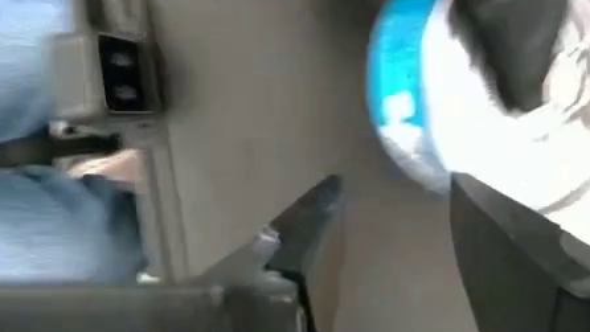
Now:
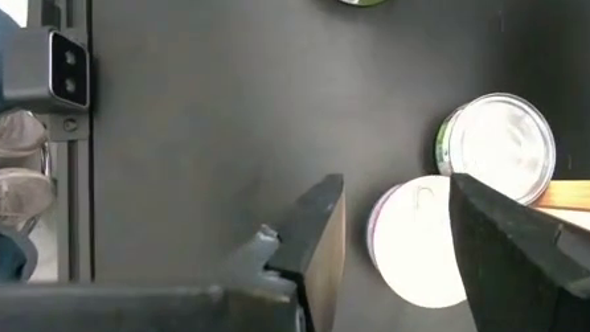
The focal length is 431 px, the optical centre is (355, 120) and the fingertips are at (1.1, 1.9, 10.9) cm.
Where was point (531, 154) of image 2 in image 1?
out of view
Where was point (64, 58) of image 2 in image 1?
[115, 62]
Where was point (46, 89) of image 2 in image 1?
[99, 103]
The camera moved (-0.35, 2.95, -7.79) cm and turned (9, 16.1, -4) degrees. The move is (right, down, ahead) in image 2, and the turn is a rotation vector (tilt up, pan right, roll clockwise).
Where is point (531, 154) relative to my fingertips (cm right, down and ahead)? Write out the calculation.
Same point in image 1: out of view, so can't triangulate
Depth ≈ 31.7 cm
Right of the camera = (x - centre x) · depth / focal length = (531 - 355) · 31.7 / 431 = 12.9 cm
Down from the camera = (y - centre y) · depth / focal length = (154 - 120) · 31.7 / 431 = 2.5 cm
From the fingertips = (right, down, depth) - fingertips = (12.9, 2.5, 31.7) - (1.1, 1.9, 10.9) = (11.8, 0.6, 20.8) cm
Is that point where the fingertips would close? no
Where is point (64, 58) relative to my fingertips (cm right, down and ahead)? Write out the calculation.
Same point in image 1: (115, 62)
Lens distortion: small
With the camera's turn undone = (115, 62) rotated by (-9, -16.1, 4) degrees = (-70, 100)
Disparity in x = -70 - 64 = -134 px
Pixels from centre = -70 - 355 = -425 px
Depth = (focal length · move right - pixels from centre · move ahead) / disparity = (431 · (-0.35) - (-425) · (-7.79)) / (-134) = (-150.85 - 3310.75) / (-134) = -3461.6 / (-134) = 25.8 cm
Right of the camera ≈ -17.7 cm
Down from the camera ≈ -3.8 cm
From the fingertips = (right, down, depth) - fingertips = (-17.7, -3.8, 25.8) - (1.1, 1.9, 10.9) = (-18.8, -5.7, 14.9) cm
Is that point where the fingertips would close? no
